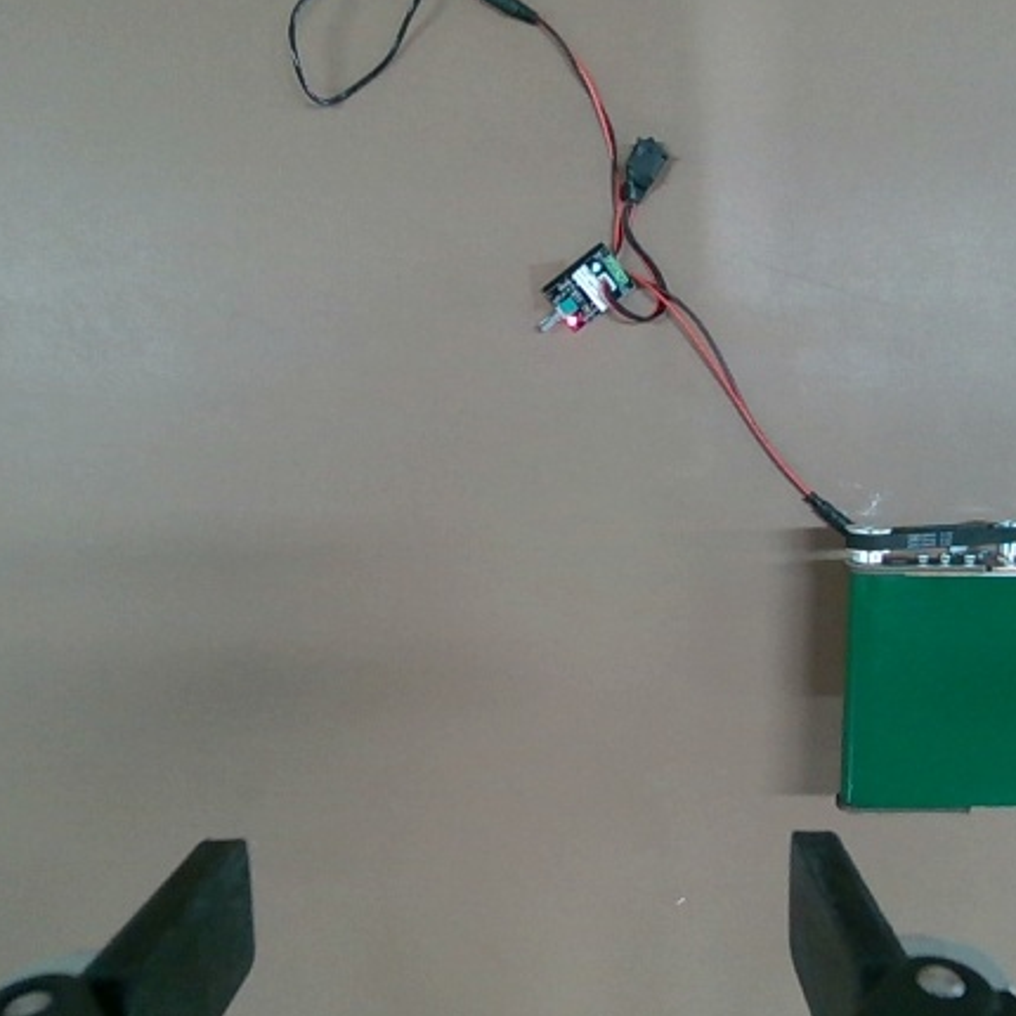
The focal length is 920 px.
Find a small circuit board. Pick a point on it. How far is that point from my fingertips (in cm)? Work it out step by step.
Where the fingertips would meet: pixel (527, 857), depth: about 16.4 cm
Small circuit board: pixel (594, 282), depth: about 58.6 cm
Ahead = object depth - fingertip depth = 58.6 - 16.4 = 42.2 cm
Right of the fingertips: about 1.7 cm
Down from the fingertips: about -20.9 cm
Straight-line distance = sqrt(ahead^2 + right^2 + down^2) = sqrt(42.2^2 + 1.7^2 + (-20.9)^2) = 47.1 cm
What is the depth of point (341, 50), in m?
0.58
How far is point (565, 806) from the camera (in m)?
0.64
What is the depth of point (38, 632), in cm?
62.4
